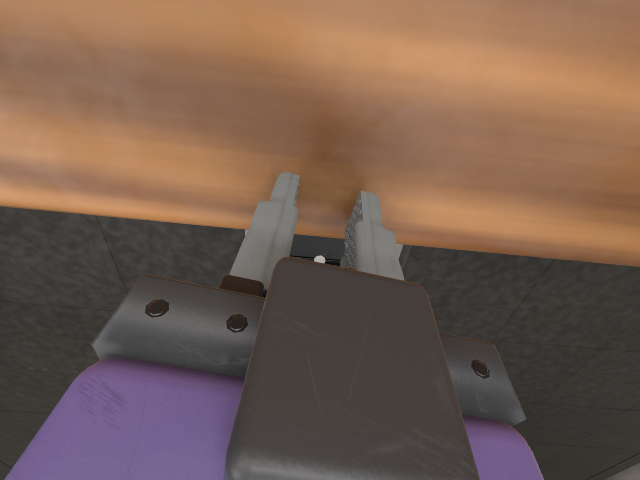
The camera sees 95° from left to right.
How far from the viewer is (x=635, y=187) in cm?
16.0

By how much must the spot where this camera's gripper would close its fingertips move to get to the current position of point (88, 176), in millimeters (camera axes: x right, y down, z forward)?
(-130, -16, 5)

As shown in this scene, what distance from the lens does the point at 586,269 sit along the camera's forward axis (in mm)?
1219

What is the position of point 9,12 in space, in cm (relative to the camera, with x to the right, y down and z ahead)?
(-12.7, -9.3, 12.0)

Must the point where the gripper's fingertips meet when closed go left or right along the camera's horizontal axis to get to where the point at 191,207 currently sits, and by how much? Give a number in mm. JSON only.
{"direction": "left", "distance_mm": 78}

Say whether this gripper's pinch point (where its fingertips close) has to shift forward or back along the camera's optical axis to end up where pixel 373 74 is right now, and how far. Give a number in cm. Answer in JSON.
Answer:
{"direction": "back", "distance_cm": 2.7}

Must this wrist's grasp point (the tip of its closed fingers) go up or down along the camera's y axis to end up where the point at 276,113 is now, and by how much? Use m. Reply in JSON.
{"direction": "up", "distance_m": 0.042}

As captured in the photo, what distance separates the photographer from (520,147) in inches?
5.85

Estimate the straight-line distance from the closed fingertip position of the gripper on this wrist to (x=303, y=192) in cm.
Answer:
1.6

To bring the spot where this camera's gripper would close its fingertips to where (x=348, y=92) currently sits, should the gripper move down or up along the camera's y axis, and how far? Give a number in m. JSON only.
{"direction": "up", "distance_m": 0.049}

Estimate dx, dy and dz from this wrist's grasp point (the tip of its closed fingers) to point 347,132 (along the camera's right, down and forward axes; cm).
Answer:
(1.1, -3.4, -1.2)

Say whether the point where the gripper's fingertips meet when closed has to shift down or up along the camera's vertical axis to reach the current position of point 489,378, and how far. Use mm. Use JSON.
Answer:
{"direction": "down", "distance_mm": 53}

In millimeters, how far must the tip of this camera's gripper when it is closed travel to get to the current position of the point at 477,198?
87

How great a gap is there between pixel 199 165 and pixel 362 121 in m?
0.088

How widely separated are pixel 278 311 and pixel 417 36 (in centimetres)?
13.1

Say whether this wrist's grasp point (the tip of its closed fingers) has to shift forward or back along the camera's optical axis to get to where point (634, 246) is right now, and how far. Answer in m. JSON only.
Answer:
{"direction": "forward", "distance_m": 0.027}

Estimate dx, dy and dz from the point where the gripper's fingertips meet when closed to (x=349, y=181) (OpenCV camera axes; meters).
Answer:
(0.014, -0.013, 0.004)

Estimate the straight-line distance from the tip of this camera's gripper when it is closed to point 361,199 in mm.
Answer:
23

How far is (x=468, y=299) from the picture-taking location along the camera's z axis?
1.335 meters

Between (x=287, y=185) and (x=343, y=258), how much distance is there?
44 millimetres
